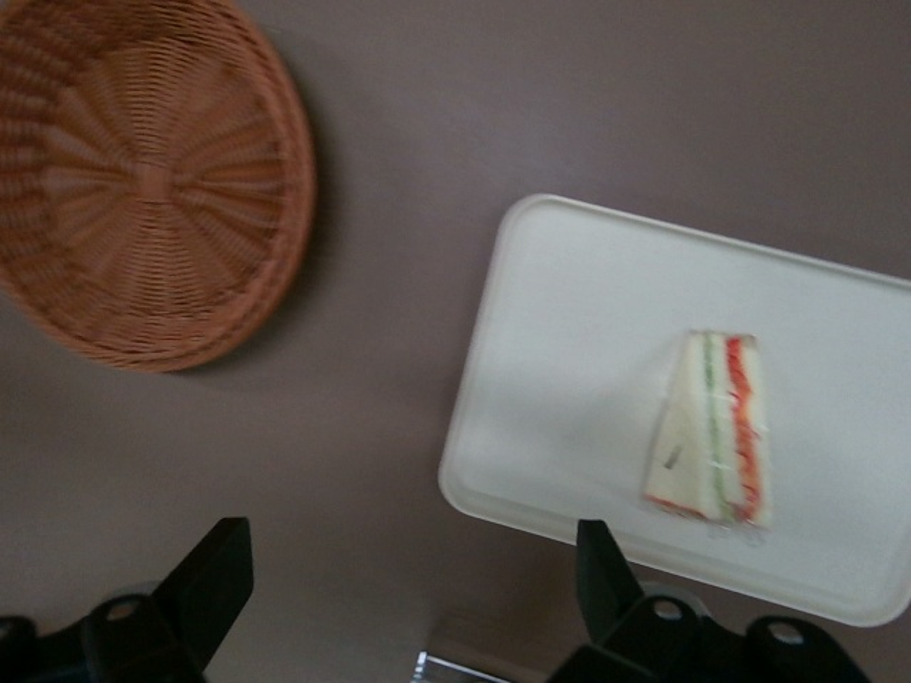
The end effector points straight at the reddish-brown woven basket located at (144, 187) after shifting 244 mm to the left and 135 mm up.
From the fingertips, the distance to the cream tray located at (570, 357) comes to 293 mm.
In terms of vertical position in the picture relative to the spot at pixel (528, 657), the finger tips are further up.
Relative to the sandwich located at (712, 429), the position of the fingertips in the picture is lower.
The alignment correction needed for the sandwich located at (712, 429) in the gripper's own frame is 208 mm to the right and 52 mm down.
